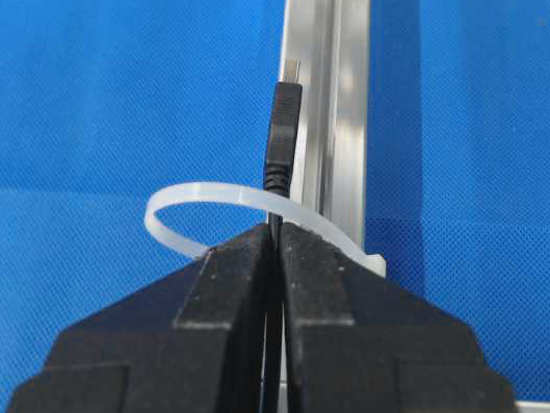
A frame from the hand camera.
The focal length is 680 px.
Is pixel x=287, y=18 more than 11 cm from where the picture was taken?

yes

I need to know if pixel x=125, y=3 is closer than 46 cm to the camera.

yes

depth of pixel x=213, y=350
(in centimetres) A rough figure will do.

8 cm.

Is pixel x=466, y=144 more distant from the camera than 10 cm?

yes

